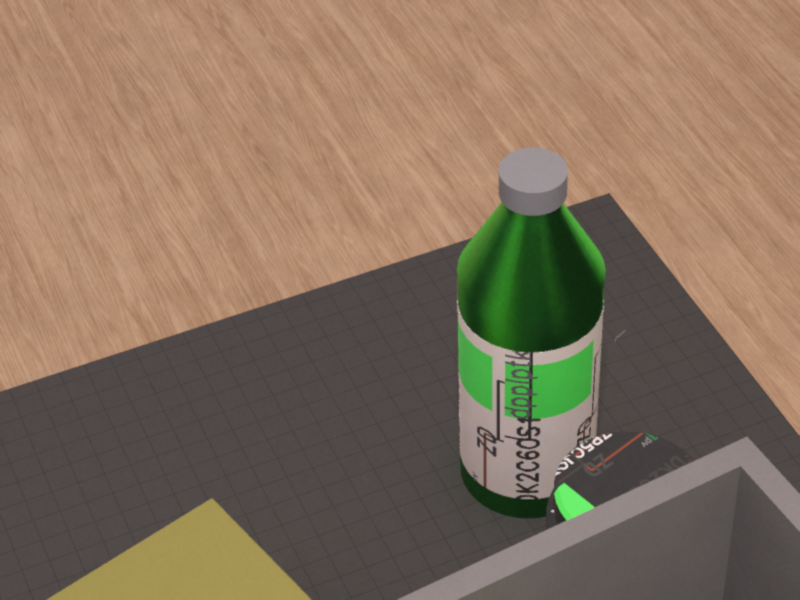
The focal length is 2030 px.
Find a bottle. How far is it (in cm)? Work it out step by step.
Pixel: (527, 338)
Opposite edges: (458, 333), (601, 333)
Size in the image = 601 - 458 = 143 px
Physical size ≈ 6.5 cm
Depth = focal length × physical size / size in the image = 2030 × 6.5 / 143 = 92.3 cm
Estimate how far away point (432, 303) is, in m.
1.101
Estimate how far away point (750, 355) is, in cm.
232.3
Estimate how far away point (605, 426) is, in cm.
103.4
